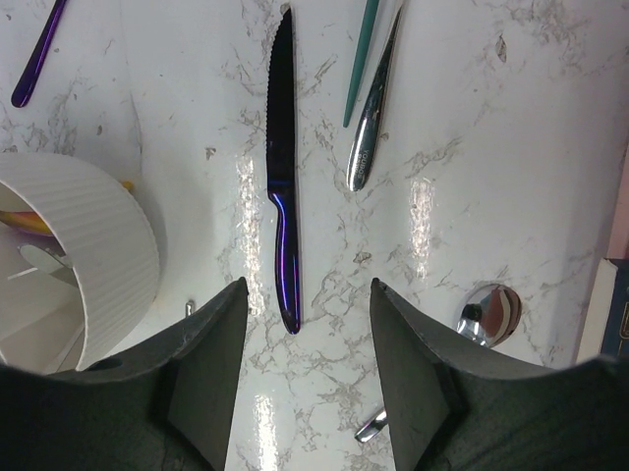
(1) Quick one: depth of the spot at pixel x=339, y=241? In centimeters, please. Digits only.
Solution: 26.6
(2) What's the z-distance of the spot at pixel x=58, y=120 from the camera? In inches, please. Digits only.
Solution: 10.9
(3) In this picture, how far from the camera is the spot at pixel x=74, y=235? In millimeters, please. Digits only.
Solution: 197
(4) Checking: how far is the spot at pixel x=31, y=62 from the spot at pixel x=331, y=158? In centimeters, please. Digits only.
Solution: 22.3
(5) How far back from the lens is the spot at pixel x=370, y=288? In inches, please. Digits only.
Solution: 10.7
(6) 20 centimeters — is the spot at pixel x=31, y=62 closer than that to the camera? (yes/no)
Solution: No.
